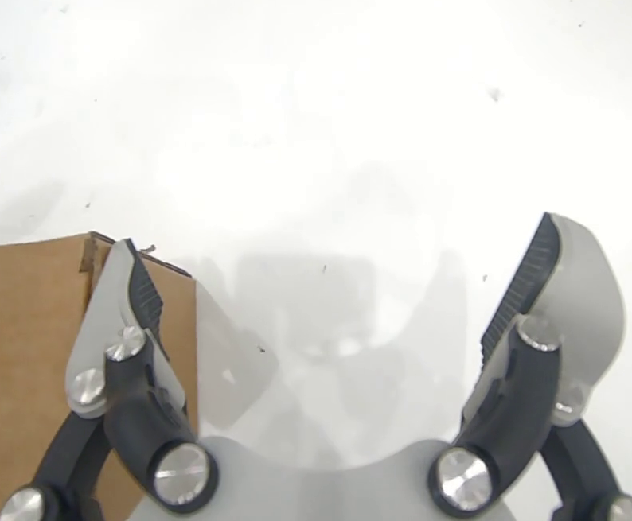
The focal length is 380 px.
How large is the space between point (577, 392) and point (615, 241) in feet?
0.531

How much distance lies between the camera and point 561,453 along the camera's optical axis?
0.243 feet

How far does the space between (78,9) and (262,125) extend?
0.522ft

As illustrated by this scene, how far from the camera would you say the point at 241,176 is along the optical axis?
202 millimetres

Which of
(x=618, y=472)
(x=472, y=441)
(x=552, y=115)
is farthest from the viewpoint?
(x=552, y=115)

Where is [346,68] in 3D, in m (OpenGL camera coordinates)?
(0.020, 0.113, -0.216)

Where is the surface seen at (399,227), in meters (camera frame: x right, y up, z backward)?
(0.045, 0.017, -0.195)

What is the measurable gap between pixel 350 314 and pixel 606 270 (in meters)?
0.119

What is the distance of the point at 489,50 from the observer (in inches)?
8.54

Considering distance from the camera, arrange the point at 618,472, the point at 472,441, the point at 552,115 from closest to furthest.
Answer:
the point at 472,441 → the point at 618,472 → the point at 552,115

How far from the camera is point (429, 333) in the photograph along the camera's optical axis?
7.26 inches

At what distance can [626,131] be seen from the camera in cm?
20.4

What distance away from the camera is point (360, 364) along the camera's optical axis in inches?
7.17

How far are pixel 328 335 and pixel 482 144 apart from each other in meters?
0.132

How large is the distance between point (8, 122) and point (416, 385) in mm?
270

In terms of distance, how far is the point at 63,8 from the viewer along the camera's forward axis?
229 mm

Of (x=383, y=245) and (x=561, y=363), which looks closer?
(x=561, y=363)

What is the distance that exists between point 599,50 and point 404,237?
175mm

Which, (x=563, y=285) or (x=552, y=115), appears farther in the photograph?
(x=552, y=115)

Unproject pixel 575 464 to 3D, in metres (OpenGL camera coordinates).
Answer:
(0.047, -0.037, -0.071)

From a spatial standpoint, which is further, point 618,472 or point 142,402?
point 618,472

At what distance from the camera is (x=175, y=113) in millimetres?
211

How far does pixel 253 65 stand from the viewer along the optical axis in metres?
0.217
